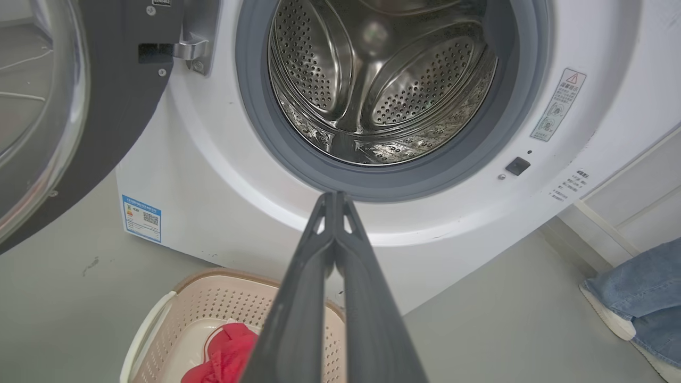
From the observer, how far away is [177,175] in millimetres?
388

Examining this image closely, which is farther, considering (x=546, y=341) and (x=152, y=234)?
(x=546, y=341)

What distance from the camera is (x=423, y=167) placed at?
0.402m

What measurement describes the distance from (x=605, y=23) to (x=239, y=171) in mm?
458

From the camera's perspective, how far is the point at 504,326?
820 mm

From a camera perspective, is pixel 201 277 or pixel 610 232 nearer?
pixel 201 277

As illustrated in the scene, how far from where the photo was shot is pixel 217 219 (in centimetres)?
44.0

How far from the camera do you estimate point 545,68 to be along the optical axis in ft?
0.882

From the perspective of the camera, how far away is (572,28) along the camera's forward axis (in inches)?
9.54

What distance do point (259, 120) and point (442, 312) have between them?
28.84 inches

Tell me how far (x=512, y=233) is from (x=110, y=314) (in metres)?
0.649

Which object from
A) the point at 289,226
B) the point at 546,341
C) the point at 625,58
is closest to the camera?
the point at 625,58

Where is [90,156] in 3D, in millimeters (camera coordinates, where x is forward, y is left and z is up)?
(244, 238, 29)

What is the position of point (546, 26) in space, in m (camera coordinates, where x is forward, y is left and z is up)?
(0.242, -0.201, 0.155)

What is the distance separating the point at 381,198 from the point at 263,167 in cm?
18.5

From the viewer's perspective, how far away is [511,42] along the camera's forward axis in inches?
11.02

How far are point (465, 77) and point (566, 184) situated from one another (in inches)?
16.67

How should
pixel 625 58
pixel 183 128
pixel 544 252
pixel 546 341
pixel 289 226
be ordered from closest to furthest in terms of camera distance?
1. pixel 625 58
2. pixel 183 128
3. pixel 289 226
4. pixel 546 341
5. pixel 544 252

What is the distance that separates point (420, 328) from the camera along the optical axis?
2.251ft

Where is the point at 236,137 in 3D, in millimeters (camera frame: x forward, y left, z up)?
(362, 141, 67)

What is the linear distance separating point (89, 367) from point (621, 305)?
183.2 cm

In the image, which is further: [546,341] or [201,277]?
[546,341]

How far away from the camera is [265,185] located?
0.410 m
